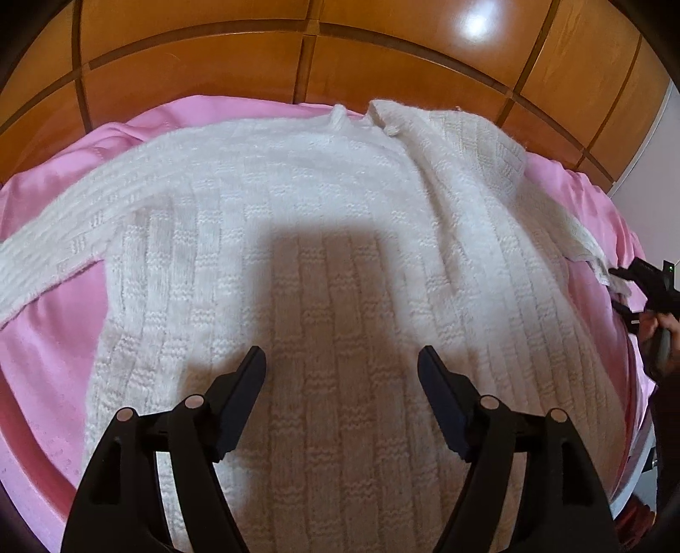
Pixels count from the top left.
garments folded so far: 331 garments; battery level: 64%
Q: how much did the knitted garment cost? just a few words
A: can't tell from the photo
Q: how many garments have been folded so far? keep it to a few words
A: 331 garments
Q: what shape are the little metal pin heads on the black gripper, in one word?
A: round
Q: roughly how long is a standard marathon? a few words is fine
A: about 42.2 kilometres
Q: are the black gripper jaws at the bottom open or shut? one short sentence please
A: the jaws are open with a wide gap between them.
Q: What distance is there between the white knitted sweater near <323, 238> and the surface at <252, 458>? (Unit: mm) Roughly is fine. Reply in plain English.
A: Around 129 millimetres, point to point.
